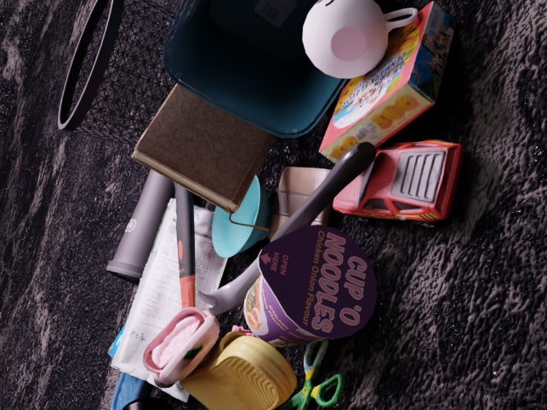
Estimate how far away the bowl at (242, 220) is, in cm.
104.4
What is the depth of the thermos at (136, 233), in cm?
124.3
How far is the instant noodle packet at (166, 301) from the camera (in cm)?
113.9
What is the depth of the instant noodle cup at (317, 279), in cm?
84.3
